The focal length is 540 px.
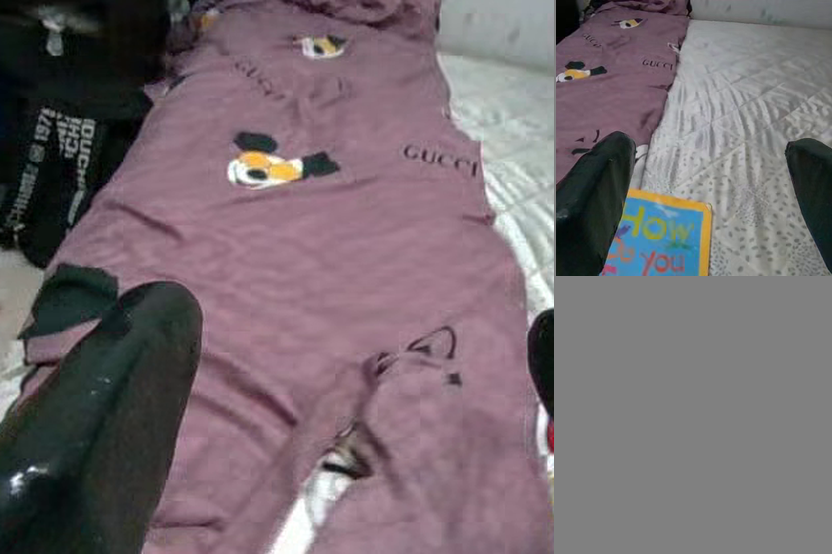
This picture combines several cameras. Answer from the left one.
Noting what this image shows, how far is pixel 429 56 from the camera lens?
107.7 cm

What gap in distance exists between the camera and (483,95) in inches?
40.53

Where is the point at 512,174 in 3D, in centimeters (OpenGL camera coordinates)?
(34.0, 14.9, -75.0)

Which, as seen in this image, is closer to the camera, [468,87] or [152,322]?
[152,322]

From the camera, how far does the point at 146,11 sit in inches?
42.79

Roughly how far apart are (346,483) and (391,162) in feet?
1.653

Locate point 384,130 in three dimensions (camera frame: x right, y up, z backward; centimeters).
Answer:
(15.2, 20.6, -75.1)

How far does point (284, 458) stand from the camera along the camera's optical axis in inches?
11.42

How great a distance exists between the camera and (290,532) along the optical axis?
237mm

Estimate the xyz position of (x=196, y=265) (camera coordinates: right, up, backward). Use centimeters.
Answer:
(-6.8, 0.9, -47.1)

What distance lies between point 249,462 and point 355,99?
650mm

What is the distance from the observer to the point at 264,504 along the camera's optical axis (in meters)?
0.261

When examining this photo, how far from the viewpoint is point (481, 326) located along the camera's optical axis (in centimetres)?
42.7

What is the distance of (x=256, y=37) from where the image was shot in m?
0.974

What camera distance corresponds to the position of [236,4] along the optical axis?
112.3 centimetres

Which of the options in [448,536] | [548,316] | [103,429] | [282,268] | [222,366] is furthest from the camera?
[282,268]

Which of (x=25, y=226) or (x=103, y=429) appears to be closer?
(x=103, y=429)

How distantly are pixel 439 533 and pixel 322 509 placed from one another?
55mm

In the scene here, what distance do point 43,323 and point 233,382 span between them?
0.522 ft

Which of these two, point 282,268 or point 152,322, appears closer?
point 152,322

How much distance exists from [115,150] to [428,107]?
1.788 feet

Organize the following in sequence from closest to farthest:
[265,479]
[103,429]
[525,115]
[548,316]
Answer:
1. [103,429]
2. [548,316]
3. [265,479]
4. [525,115]

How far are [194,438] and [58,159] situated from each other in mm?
787
